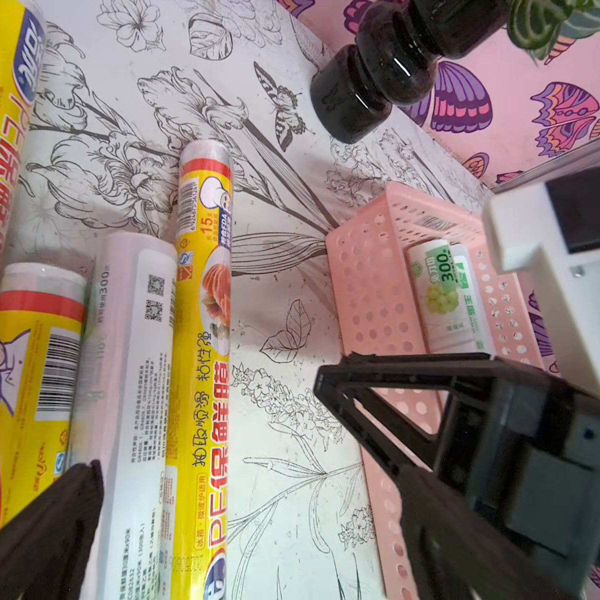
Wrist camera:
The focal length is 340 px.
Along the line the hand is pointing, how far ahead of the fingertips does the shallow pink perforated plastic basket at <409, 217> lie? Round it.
25 cm
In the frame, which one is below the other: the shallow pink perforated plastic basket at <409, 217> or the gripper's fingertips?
the gripper's fingertips
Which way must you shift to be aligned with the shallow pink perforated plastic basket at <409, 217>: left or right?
right
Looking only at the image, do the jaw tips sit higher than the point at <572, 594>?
yes
